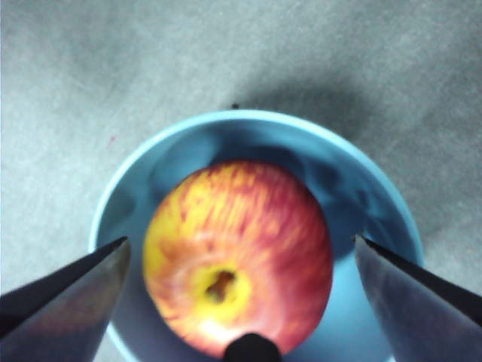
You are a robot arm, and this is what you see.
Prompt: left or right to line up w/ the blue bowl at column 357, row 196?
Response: right

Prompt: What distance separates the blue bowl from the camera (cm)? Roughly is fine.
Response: 14

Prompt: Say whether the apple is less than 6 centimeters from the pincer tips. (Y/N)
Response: Y

